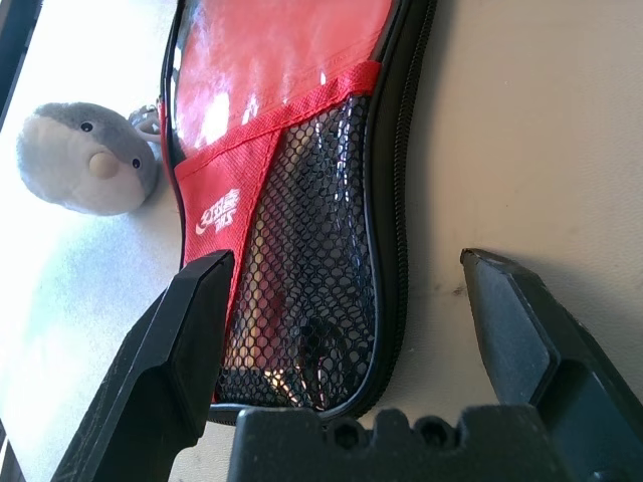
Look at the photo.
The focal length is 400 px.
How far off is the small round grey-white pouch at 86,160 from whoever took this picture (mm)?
That's 226 mm.
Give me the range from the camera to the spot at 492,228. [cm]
Looks like 13.3 cm.
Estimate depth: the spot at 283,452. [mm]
Somewhere near 57 mm.
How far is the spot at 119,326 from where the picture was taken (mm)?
267 mm, roughly.
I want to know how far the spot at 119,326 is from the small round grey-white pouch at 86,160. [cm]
approx 11.3 cm
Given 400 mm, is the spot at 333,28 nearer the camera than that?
Yes.
